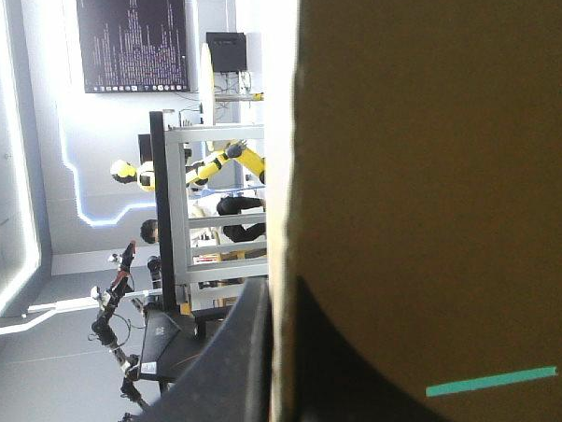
Query: What's the depth of the box located at (424, 157) in this frame (m)? Answer in a sentence.
Result: The z-distance from the camera to the box located at (424, 157) is 0.10 m.
Query: Tell me how much more distant point (105, 169) is than point (403, 237). Answer in m. Tell me briefly.
Result: The extra depth of point (105, 169) over point (403, 237) is 4.68 m.
Query: What's the depth of point (199, 295) in this frame (m)? Tell me briefly.
Result: The distance from the camera to point (199, 295) is 1.53 m.
Query: What is the distance between the camera and point (288, 384) (m)? Tell me briefly.
Result: The range from the camera to point (288, 384) is 0.09 m.
Query: Give me the depth of point (129, 29). Answer in m. Tell me briefly.
Result: Point (129, 29) is at a depth of 4.41 m.
Query: Say the depth of point (124, 202). Answer in m. Tell me briefly.
Result: Looking through the camera, point (124, 202) is about 4.93 m away.
Query: Estimate depth: point (165, 86). Answer in m. Tell me briefly.
Result: The camera depth at point (165, 86) is 4.63 m.
